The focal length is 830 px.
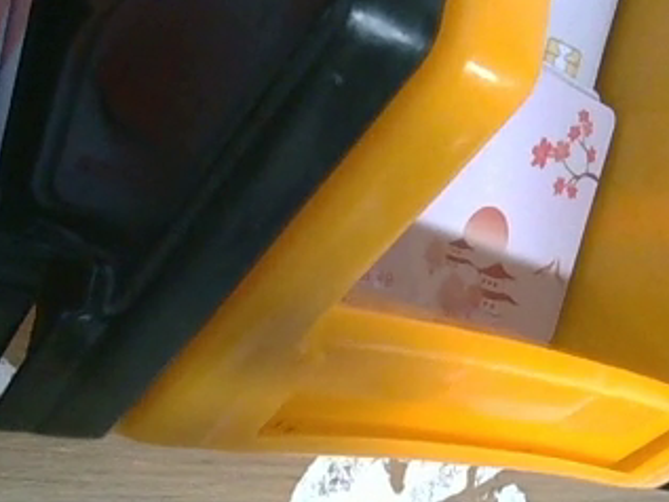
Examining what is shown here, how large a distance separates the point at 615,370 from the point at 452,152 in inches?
3.07

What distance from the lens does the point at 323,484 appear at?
0.156 meters

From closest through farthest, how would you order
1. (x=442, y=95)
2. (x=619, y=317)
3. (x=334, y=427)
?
(x=442, y=95)
(x=334, y=427)
(x=619, y=317)

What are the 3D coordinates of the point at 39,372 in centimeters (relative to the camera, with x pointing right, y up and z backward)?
(-3.1, -1.3, -8.7)

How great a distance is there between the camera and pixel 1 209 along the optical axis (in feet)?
0.391

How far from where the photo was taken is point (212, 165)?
0.074m

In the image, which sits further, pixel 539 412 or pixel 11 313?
pixel 539 412

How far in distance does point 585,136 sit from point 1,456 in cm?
13.0

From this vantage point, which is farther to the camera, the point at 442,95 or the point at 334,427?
the point at 334,427

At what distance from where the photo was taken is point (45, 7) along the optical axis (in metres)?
0.122

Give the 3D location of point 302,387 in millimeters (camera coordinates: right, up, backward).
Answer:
(-4, -17, -102)

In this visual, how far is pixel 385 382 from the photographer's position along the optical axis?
11.2 cm

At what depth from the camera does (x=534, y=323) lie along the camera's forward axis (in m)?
0.177

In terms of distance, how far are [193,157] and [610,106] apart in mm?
137

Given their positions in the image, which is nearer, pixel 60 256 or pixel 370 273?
pixel 60 256

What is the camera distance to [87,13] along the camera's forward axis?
4.48 inches

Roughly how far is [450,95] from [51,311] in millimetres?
45

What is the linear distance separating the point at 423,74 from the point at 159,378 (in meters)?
0.046

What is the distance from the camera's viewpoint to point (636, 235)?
0.571ft

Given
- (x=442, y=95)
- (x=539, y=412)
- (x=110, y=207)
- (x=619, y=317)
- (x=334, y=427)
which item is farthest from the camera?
(x=619, y=317)

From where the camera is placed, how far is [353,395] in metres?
0.111

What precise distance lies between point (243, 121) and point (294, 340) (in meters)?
0.029

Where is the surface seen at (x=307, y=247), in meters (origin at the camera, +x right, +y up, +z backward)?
(-0.003, 0.000, -0.080)
